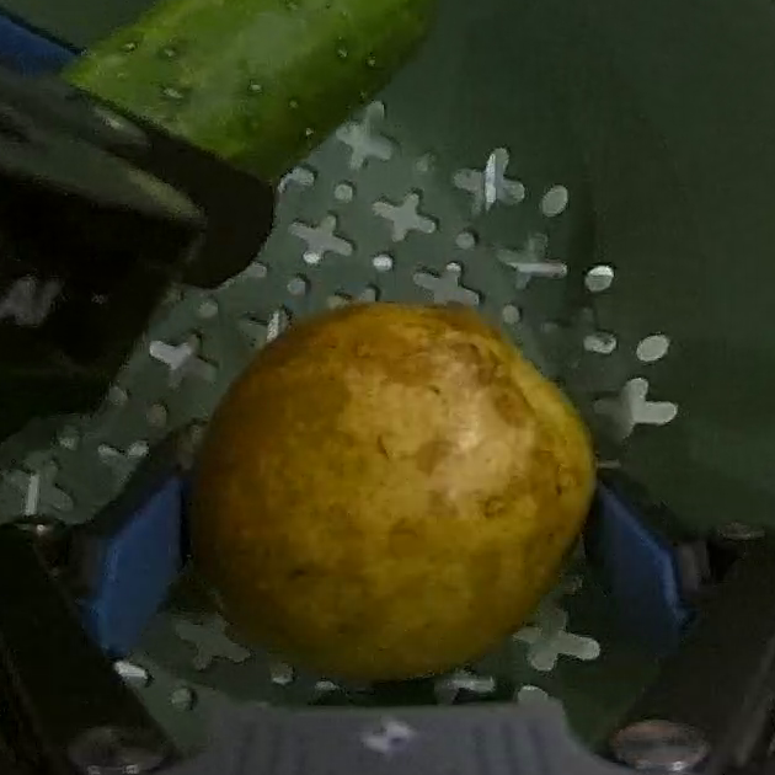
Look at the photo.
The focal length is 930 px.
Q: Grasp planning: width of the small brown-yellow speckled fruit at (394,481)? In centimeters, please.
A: Probably around 5 cm.
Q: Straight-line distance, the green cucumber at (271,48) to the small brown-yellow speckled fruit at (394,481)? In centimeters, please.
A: Best guess: 7 cm.
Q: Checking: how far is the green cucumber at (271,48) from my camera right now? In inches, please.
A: Close to 5 in.
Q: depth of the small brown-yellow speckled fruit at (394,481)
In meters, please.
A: Looks like 0.11 m.
